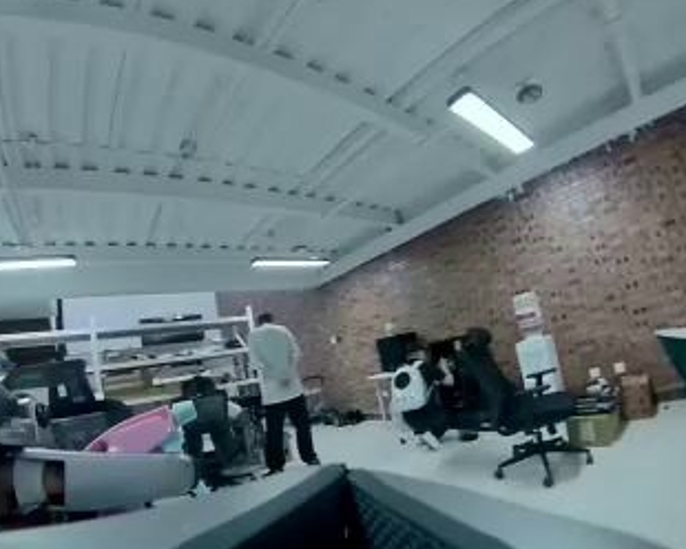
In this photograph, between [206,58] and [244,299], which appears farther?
[244,299]

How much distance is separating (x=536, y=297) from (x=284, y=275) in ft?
10.698

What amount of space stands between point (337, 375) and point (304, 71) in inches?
159.81

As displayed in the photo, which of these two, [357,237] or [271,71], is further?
[357,237]

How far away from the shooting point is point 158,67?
5.230ft

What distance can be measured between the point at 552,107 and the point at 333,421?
4.417 meters

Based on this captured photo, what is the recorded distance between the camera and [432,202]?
3888 millimetres

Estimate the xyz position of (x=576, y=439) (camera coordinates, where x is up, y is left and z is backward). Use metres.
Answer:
(-1.097, -1.604, -1.862)

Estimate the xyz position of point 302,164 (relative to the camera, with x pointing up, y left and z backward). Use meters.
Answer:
(0.949, 0.351, -2.847)

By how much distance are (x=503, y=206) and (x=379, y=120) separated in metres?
1.612

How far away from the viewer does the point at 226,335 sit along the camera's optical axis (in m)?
3.991

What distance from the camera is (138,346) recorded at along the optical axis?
322.3cm

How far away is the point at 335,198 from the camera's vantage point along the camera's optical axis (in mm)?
3469

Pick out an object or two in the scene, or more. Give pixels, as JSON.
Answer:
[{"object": "bottle", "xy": [129, 432]}]

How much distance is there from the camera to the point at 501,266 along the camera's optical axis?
3089 millimetres

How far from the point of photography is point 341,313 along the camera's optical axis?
4.800 meters

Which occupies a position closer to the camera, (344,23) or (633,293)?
(344,23)

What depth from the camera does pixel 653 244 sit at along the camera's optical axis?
2.079 meters
